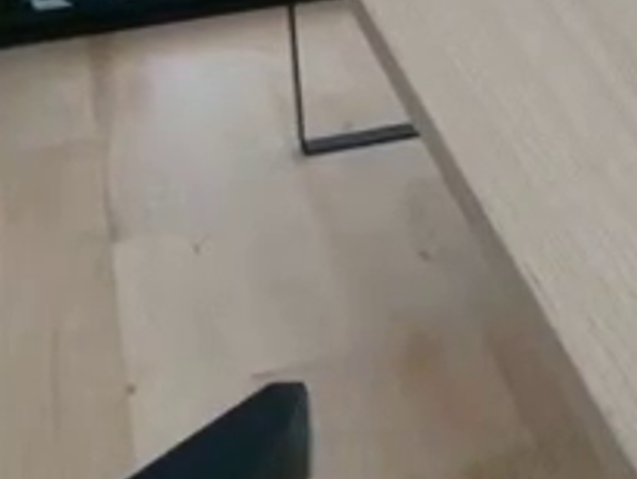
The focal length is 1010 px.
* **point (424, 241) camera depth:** 45.4 cm
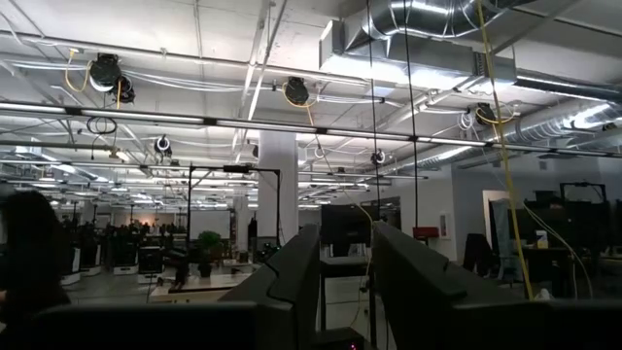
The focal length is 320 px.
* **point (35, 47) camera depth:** 272.9 cm
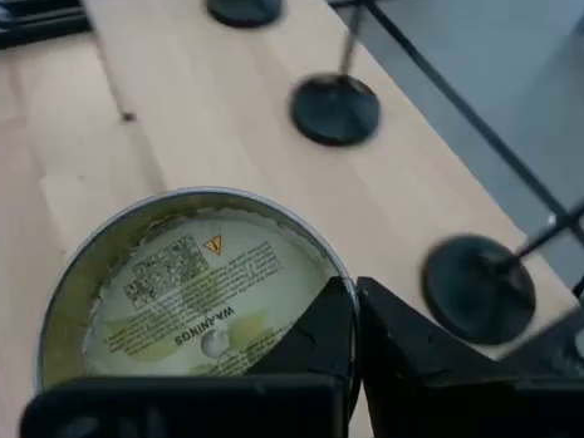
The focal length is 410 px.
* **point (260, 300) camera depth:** 12.6 cm
